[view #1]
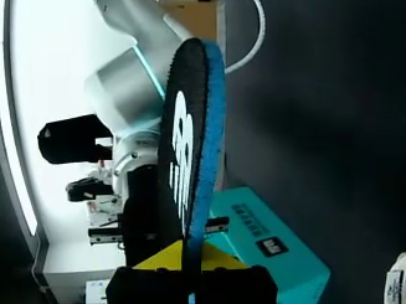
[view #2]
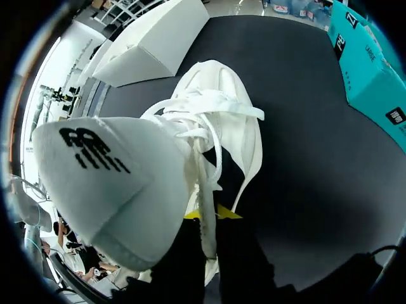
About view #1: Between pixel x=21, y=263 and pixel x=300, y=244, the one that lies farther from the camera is pixel x=21, y=263.
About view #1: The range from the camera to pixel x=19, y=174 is 9 ft.
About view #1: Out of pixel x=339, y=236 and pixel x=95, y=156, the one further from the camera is pixel x=95, y=156.
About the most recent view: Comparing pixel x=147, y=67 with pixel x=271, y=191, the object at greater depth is pixel x=147, y=67.
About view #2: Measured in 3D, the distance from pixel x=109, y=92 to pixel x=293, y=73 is 2 ft.
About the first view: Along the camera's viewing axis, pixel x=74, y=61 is 9 ft out.
